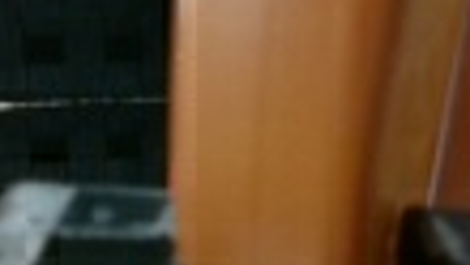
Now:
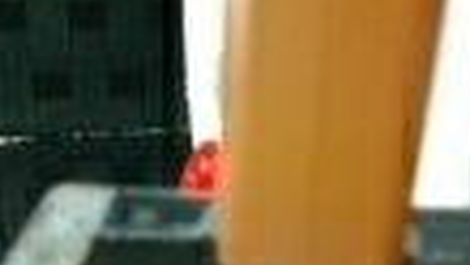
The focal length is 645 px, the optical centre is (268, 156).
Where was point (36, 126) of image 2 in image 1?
[27, 91]
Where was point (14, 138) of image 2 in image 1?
[4, 104]
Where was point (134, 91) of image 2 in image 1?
[131, 57]
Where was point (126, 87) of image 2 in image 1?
[122, 53]
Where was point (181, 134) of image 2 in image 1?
hidden
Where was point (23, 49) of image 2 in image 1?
[13, 9]
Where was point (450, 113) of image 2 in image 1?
out of view
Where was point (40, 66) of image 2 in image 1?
[31, 28]
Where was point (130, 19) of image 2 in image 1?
out of view
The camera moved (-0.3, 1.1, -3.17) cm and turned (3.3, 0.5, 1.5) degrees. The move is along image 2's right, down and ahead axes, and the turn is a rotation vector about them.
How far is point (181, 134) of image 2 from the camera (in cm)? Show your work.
Same point in image 1: hidden, so can't triangulate
Estimated depth ≈ 71.8 cm
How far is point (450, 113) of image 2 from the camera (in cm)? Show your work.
Same point in image 1: out of view, so can't triangulate
Estimated depth ≈ 11.8 cm
